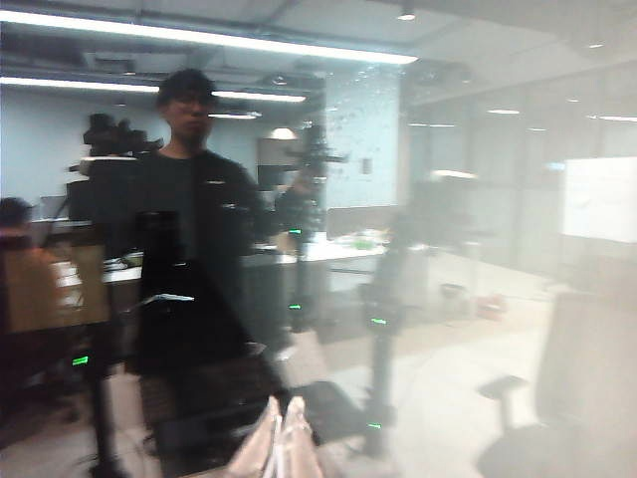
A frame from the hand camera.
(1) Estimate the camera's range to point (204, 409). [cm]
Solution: 130.3 cm
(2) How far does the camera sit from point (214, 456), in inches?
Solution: 44.0 in
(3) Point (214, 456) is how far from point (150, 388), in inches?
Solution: 13.8 in
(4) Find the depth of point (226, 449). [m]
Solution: 1.123 m
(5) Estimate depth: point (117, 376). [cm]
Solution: 138.7 cm
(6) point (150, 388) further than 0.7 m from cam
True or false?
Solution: true
